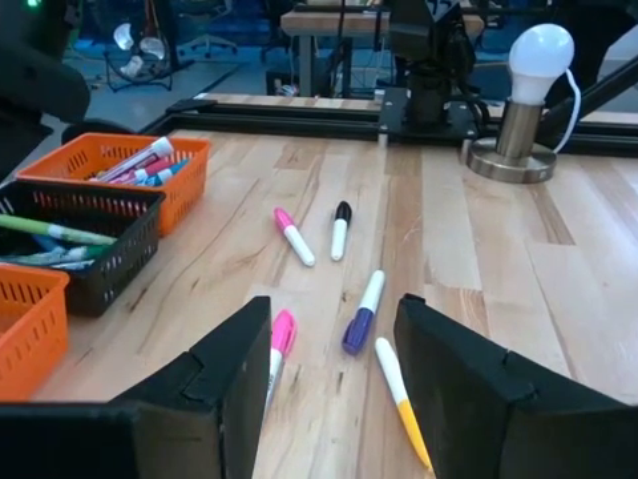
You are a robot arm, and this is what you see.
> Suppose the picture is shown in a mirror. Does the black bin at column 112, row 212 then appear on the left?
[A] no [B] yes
A
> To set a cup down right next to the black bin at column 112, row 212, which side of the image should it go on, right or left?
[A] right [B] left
B
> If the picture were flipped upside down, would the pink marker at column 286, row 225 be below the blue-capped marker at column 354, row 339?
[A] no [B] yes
B
